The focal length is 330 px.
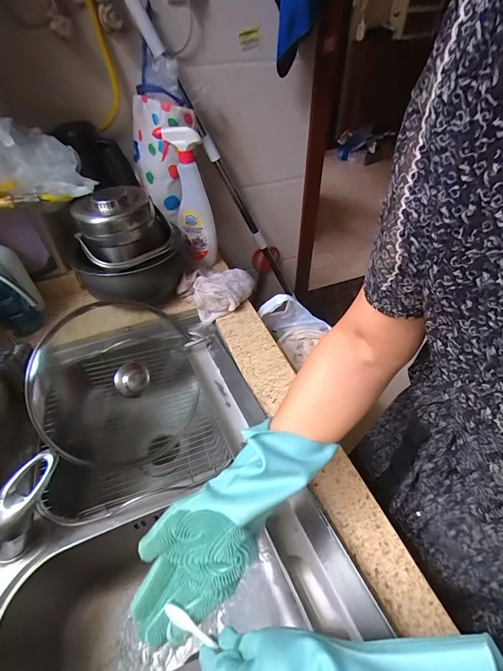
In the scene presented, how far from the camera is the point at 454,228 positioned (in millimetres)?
191

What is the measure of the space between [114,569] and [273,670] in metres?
0.376

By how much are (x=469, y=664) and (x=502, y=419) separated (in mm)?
168

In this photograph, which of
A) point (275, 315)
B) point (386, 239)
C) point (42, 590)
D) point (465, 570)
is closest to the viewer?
point (386, 239)

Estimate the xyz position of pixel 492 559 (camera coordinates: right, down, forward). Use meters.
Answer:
(0.232, 0.216, 0.315)

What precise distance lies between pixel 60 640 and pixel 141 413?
1.249 ft

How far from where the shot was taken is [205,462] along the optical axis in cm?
63.8

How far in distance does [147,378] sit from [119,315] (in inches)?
7.04

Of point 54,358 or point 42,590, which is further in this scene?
point 54,358

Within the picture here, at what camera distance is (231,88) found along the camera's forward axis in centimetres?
85.5

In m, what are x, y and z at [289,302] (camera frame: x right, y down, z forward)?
(0.085, -0.074, 0.729)

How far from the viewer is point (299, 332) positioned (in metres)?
0.730

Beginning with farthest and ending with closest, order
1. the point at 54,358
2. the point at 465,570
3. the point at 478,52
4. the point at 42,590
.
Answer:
the point at 54,358 → the point at 42,590 → the point at 465,570 → the point at 478,52

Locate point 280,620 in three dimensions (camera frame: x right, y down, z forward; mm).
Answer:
(46, 447, 512)

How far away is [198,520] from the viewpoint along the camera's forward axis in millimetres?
334

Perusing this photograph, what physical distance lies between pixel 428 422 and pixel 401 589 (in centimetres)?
19.3

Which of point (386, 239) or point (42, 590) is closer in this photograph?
point (386, 239)

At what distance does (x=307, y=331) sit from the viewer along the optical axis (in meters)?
0.734

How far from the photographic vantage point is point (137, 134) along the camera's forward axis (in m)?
0.805

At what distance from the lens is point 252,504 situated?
0.323 m

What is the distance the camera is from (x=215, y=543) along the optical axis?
32.3cm

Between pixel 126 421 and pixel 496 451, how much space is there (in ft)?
2.218

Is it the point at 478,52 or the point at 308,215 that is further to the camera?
the point at 308,215
